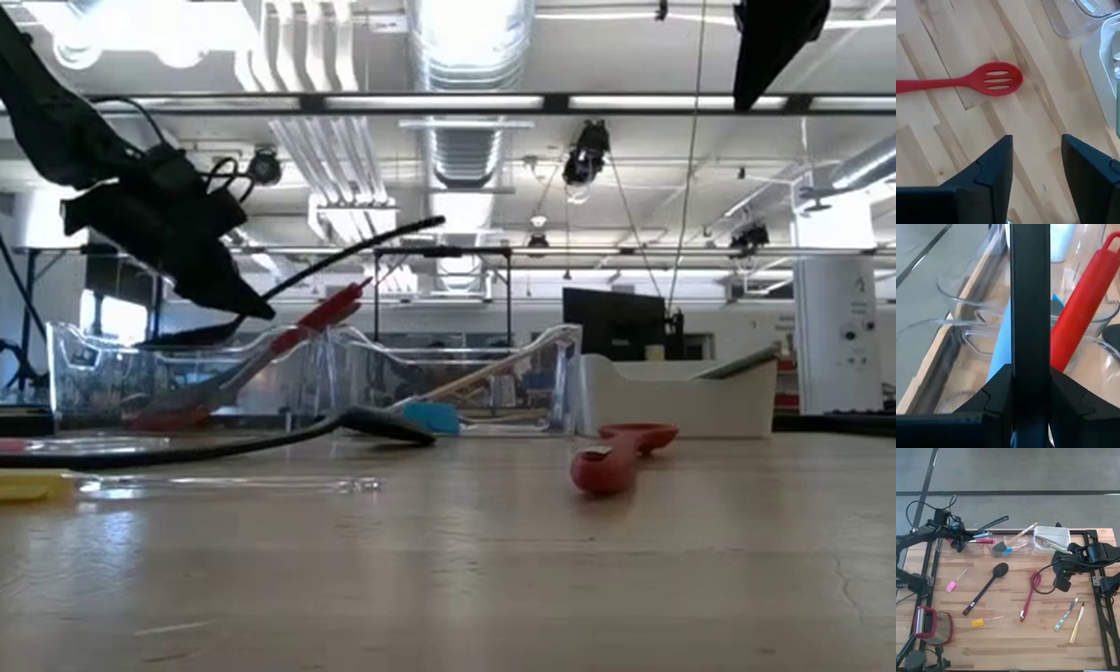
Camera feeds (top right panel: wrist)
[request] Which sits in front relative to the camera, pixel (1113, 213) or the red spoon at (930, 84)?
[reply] pixel (1113, 213)
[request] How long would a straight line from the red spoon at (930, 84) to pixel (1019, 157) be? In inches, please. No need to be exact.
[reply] about 7 in
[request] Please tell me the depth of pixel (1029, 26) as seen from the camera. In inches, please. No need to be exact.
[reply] about 14 in
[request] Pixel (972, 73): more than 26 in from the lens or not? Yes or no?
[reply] no
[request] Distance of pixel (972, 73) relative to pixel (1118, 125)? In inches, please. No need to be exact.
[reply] about 9 in
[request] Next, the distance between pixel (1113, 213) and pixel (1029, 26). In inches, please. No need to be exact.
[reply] about 14 in
